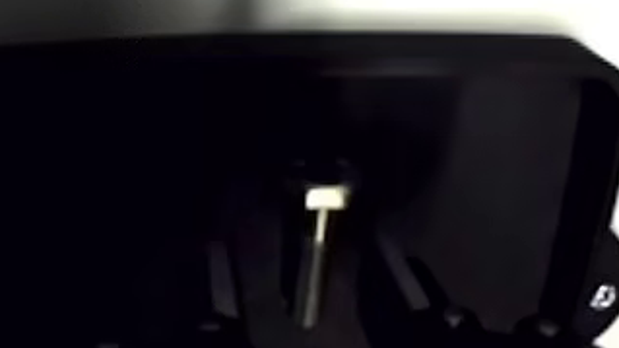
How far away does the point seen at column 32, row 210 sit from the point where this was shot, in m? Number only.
0.175
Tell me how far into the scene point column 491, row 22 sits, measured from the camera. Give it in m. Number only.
0.180
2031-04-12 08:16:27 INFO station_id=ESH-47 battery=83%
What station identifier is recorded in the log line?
The recorded station identifier is ESH-47.
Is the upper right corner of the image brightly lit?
Yes, it is.
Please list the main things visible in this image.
A large dark shape, a pale-headed bolt-like object, dark gripper-like parts, a pale background
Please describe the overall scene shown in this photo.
The photo is blurry and very dark, with a large black shape with a rounded corner filling most of the frame. A bolt-like object with a bright, pale head and a thin shaft stands out near the centre. A lighter grey and white background is visible along the top and at the right edge.
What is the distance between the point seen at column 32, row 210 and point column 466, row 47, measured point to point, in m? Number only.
0.113
